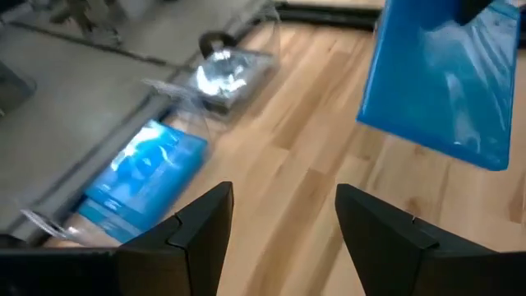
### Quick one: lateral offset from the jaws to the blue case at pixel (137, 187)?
8.3 in left, approximately.

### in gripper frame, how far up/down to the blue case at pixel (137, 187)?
Go 5.6 in down.

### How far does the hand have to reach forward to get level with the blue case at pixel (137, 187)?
Approximately 10.8 in.

